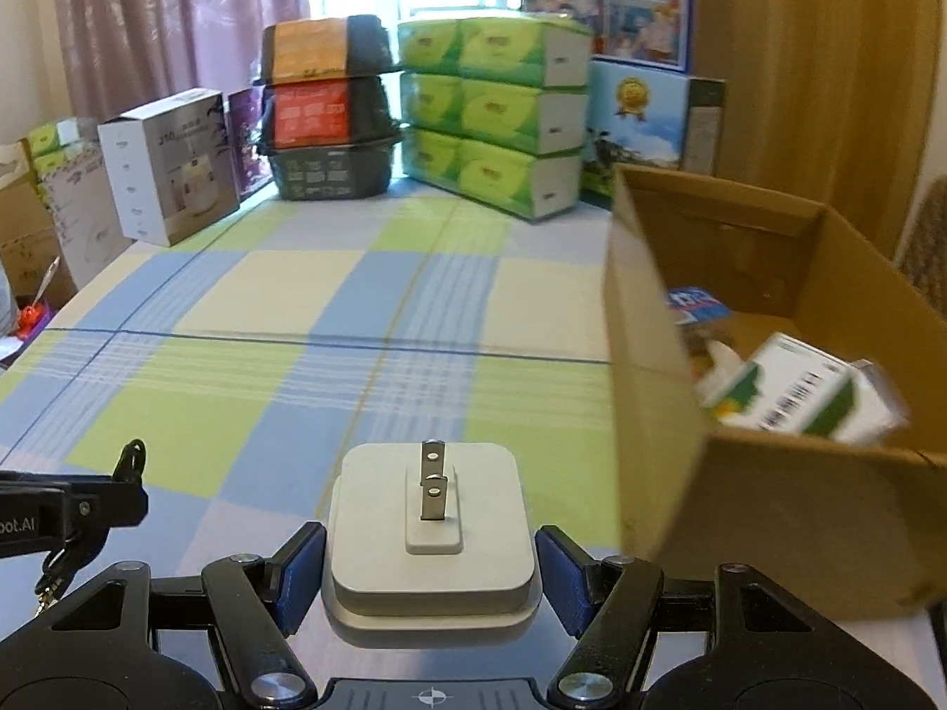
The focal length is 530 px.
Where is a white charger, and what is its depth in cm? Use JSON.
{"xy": [430, 542], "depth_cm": 12.4}
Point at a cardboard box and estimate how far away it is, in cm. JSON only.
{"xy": [866, 533], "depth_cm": 16.2}
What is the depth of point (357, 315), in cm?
46.1
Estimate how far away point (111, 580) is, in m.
0.077
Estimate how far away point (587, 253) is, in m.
0.544
